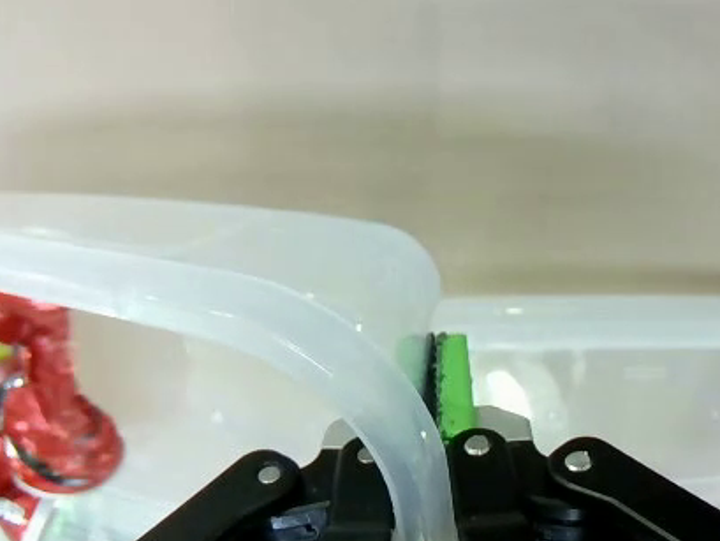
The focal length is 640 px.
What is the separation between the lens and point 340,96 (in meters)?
0.35

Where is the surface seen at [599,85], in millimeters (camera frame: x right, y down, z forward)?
(130, -101, 324)

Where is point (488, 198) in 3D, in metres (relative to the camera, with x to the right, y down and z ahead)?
(0.073, -0.041, 0.357)

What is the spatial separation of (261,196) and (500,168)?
0.14 meters

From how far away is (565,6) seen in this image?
0.31 metres

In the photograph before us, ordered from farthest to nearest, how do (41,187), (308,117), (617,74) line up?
1. (41,187)
2. (308,117)
3. (617,74)

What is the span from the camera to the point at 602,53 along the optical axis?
317 mm

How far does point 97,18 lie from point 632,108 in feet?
1.08

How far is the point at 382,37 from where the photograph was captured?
337 mm

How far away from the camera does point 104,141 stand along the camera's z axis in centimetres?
38.9

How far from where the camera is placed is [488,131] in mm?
344

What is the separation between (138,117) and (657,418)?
387 mm

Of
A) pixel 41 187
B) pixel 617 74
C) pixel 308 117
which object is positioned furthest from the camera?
pixel 41 187

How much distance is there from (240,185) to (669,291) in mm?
268

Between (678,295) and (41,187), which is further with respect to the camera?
(41,187)

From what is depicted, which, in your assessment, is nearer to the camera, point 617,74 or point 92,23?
point 617,74

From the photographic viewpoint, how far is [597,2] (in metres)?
0.31

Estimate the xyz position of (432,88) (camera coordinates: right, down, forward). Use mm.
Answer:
(39, -100, 342)

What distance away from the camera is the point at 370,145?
360 mm

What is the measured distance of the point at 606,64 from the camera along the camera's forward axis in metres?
0.32

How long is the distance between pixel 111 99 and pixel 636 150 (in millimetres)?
320

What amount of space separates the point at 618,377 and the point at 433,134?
7.56 inches

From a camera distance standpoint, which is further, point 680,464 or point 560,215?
point 680,464
